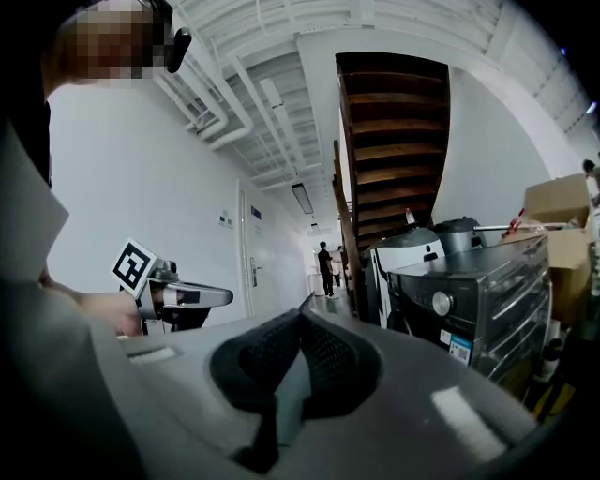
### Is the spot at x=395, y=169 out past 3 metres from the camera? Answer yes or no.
no

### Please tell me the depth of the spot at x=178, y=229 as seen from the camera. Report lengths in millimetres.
829

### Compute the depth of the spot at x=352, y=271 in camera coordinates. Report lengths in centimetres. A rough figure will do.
209

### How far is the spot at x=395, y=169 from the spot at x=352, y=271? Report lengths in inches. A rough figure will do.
61

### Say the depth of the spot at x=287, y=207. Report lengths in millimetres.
3496

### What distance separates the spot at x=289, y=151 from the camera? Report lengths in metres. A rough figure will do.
1.86

